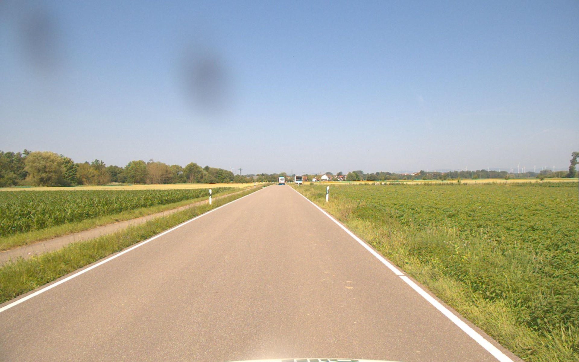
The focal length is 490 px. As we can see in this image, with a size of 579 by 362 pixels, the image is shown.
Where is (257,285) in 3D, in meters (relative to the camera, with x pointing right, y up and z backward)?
(-0.52, -1.46, -6.92)

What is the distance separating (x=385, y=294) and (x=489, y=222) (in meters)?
9.89

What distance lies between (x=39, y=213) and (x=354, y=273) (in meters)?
16.4

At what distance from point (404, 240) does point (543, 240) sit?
3785mm

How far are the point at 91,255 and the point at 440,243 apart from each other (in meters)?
7.16

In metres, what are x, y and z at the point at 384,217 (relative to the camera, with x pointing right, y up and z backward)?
(3.16, -1.31, -17.03)

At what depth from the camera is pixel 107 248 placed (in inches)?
436

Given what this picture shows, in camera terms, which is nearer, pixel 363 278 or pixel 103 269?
pixel 363 278

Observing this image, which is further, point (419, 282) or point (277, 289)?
point (419, 282)

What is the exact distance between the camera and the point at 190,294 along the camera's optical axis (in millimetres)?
6458

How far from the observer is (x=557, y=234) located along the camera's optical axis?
39.8ft

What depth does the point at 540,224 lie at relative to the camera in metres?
14.4

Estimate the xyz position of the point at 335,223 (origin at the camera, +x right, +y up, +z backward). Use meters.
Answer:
(1.38, -1.46, -16.26)

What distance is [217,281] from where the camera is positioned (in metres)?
7.36

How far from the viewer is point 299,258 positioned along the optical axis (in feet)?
30.3

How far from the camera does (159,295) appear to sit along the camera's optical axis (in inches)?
263

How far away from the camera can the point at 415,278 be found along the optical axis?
24.6ft

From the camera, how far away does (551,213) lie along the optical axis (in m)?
19.6

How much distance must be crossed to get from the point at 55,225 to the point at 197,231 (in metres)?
8.17

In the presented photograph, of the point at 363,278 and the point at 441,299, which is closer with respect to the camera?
the point at 441,299

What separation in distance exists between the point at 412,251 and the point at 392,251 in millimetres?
679

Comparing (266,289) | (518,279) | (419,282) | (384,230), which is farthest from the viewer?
(384,230)

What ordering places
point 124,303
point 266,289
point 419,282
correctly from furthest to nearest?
point 419,282, point 266,289, point 124,303
